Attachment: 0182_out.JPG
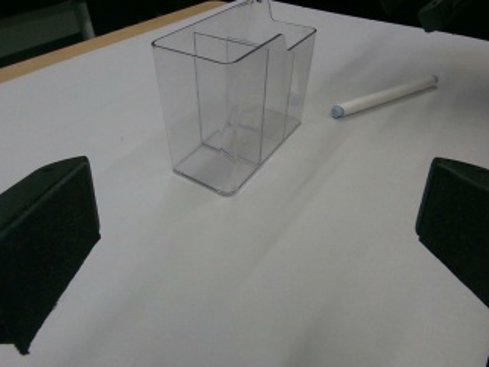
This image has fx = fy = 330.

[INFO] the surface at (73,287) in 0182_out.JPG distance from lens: 0.193 m
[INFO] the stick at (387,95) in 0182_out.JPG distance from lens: 0.352 m
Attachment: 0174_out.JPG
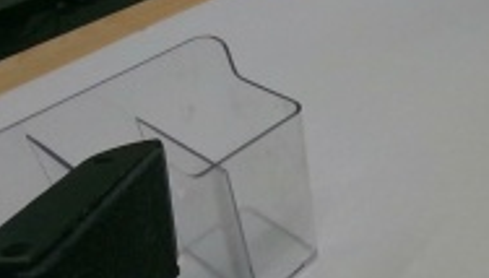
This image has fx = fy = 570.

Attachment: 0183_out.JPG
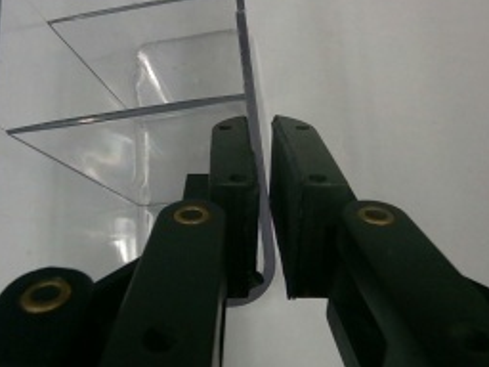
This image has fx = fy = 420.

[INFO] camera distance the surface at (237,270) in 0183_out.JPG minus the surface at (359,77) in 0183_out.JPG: -0.114 m
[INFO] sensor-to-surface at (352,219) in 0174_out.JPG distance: 0.296 m
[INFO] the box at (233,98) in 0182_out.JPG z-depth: 0.200 m
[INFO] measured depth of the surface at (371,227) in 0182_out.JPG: 0.230 m
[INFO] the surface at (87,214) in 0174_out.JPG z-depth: 0.080 m
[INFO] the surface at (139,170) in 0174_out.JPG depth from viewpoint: 0.092 m
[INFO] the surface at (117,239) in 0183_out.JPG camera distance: 0.186 m
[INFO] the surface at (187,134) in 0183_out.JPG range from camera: 0.202 m
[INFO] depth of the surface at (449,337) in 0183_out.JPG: 0.053 m
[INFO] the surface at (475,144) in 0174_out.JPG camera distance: 0.329 m
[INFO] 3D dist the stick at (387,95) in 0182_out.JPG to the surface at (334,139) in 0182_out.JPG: 0.097 m
